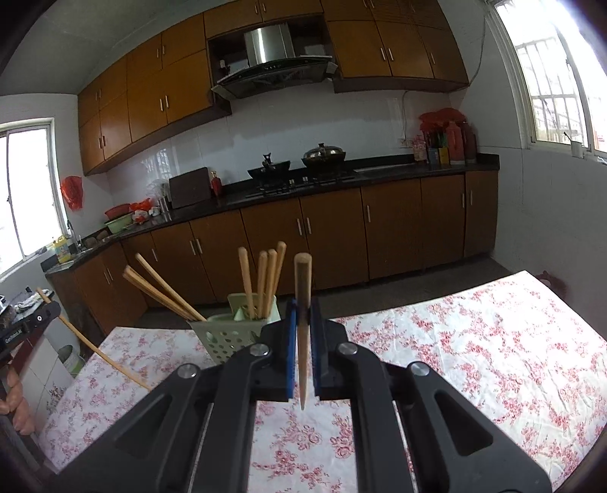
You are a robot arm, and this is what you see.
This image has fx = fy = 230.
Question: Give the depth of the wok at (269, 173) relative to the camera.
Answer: Roughly 1.48 metres.

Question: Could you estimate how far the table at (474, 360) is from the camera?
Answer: Roughly 0.27 metres.

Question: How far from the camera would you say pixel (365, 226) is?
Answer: Roughly 1.45 metres.

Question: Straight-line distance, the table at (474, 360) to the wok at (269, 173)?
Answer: Roughly 1.48 metres.

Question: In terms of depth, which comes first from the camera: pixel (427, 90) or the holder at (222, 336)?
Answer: The holder at (222, 336).

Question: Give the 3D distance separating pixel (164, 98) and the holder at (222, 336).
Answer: Roughly 1.86 metres.

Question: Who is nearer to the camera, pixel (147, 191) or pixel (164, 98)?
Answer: Pixel (164, 98).

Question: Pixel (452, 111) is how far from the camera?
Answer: Roughly 1.44 metres.

